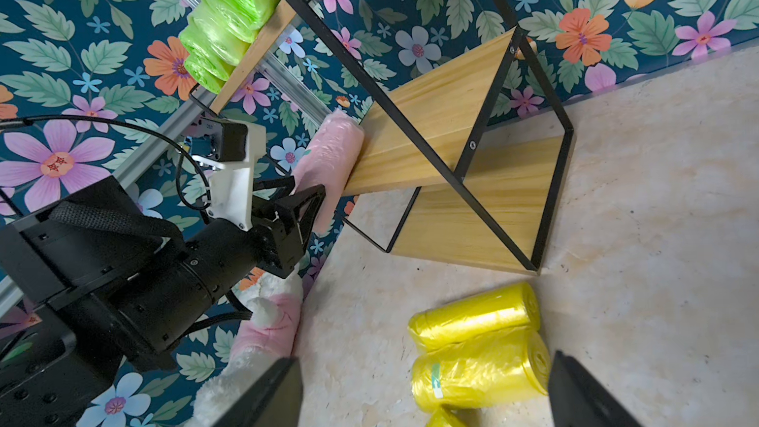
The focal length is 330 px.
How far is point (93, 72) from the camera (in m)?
0.565
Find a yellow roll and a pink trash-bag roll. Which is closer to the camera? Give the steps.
Yellow roll: at (507, 307), depth ≈ 32.7 cm
Pink trash-bag roll: at (333, 151), depth ≈ 42.4 cm
Comparison: 32.7 < 42.4
Closer to the camera: yellow roll
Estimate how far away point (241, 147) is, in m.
0.272
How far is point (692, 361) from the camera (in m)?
0.251
